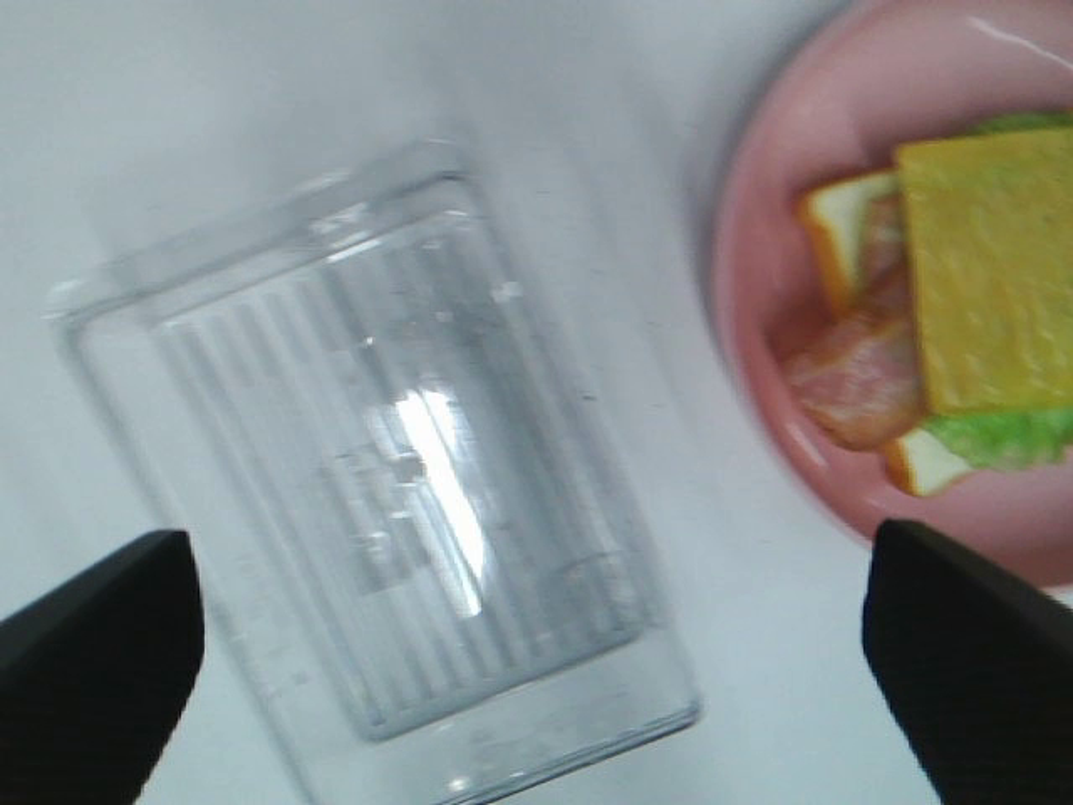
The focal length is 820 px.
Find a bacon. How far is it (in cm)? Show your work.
Location: (855, 378)
Edges: (838, 320), (923, 415)
Apparent span = √((923 - 838)² + (415 - 320)²) = 127 px
Physical span ≈ 4.2 cm
Depth = focal length · physical span / apparent span = 820 · 4.2 / 127 = 27.1 cm
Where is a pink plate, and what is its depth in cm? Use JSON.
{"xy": [899, 71], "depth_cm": 28.8}
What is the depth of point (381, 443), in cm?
30.0
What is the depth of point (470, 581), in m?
0.309
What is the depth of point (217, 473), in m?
0.299
